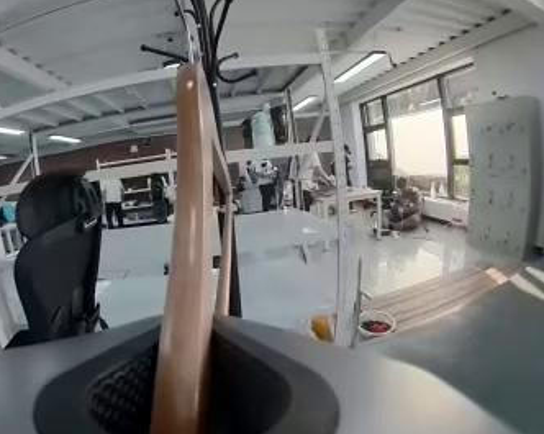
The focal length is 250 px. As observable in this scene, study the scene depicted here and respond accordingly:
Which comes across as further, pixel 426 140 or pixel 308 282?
pixel 426 140

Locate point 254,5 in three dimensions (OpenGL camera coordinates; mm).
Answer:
(-44, 1877, -1788)

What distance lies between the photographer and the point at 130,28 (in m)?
1.624

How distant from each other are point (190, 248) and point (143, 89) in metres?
1.270

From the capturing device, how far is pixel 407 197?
4.070m

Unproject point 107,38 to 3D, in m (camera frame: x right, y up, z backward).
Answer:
(-1.473, 1.720, -1.638)

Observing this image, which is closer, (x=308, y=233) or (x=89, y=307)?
(x=89, y=307)

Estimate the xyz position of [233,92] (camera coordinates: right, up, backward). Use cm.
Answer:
(-21.3, 78.0, -142.5)

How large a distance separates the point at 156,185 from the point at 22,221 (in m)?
3.855

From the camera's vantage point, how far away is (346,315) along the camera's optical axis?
1398mm

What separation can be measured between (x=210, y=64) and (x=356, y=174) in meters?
4.649

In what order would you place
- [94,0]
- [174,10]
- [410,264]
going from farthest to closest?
1. [410,264]
2. [174,10]
3. [94,0]

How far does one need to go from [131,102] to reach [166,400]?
1.526m

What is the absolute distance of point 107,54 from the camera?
1.907 metres

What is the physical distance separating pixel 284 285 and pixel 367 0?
2637 mm

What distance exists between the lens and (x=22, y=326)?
89.3 centimetres

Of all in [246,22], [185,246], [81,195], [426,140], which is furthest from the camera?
[426,140]

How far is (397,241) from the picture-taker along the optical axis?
3700 millimetres

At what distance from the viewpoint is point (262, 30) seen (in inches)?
88.69

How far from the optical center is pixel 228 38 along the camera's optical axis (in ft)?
7.472

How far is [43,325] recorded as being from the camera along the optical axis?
0.374 metres

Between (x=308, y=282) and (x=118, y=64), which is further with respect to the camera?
(x=118, y=64)

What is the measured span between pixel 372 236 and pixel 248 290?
3.102m
